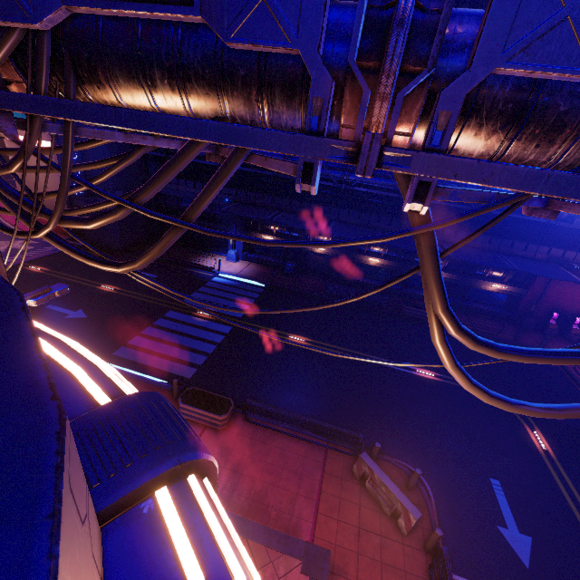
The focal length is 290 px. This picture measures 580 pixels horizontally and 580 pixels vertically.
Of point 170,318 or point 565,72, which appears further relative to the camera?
point 170,318

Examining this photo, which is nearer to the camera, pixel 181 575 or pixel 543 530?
pixel 181 575

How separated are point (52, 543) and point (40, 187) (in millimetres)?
38370

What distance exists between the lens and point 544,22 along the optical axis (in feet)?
6.74

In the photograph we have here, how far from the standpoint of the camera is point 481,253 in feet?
70.2

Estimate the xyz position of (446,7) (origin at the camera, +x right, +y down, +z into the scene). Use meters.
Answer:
(1.16, -2.09, 2.14)

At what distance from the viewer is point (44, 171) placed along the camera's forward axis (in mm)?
5527

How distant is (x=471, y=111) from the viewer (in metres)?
2.73

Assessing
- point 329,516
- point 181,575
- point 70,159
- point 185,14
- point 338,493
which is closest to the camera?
point 181,575

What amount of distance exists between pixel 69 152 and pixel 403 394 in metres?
16.5

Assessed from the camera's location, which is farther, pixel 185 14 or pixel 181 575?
pixel 185 14

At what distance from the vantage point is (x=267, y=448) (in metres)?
11.6

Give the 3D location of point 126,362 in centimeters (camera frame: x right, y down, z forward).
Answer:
(-842, 371, 1493)

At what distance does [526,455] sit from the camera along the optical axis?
13.2m

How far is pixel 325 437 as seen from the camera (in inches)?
463

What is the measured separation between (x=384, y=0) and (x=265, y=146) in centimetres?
170

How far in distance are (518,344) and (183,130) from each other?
2674 centimetres

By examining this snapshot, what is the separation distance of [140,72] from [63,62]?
41.7 inches

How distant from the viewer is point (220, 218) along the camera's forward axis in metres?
28.2

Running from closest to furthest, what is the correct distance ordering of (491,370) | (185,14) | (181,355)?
1. (185,14)
2. (181,355)
3. (491,370)

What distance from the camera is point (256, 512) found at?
375 inches

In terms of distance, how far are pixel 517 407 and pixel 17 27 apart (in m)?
8.10

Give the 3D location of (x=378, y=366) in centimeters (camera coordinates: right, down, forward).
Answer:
(529, 459, 1738)
